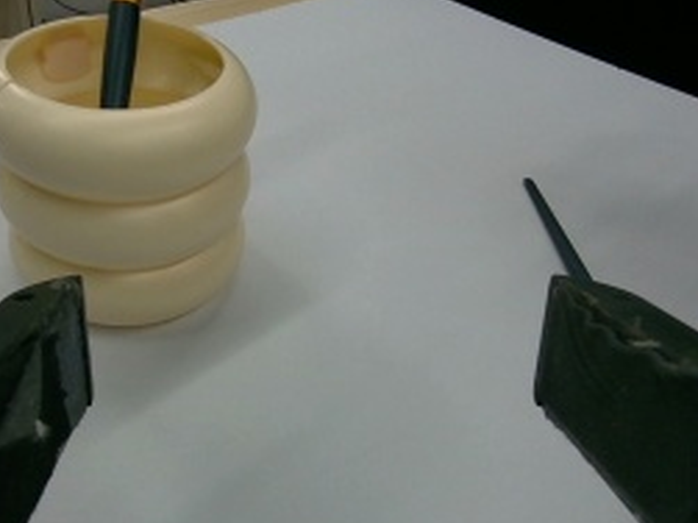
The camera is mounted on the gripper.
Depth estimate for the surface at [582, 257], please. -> 0.343 m.
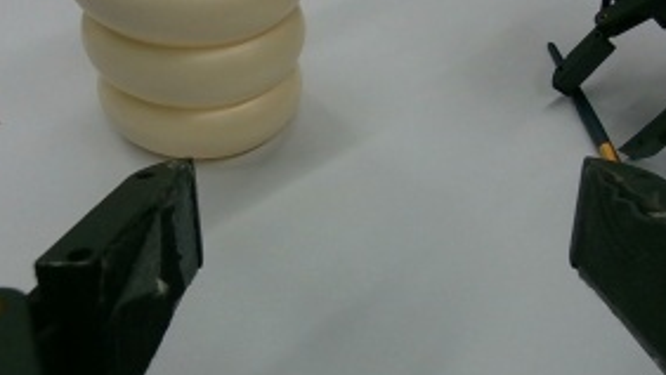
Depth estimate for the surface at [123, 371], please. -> 0.073 m.
